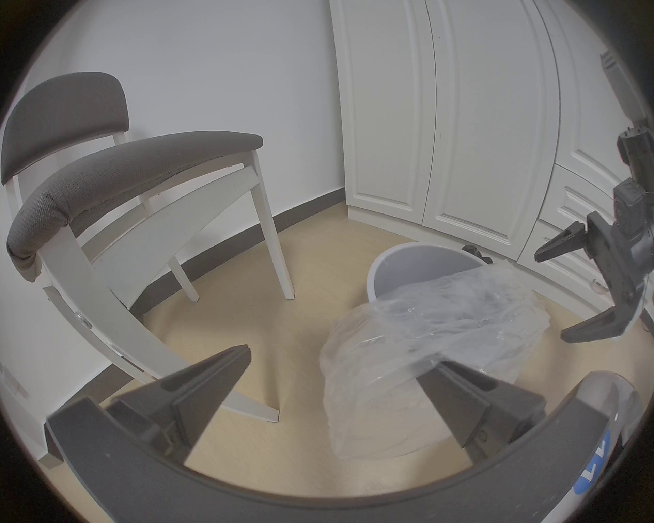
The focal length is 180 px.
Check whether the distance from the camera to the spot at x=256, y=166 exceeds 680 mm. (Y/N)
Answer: N
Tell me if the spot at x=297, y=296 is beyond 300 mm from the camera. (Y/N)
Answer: Y
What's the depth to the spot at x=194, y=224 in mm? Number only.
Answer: 141
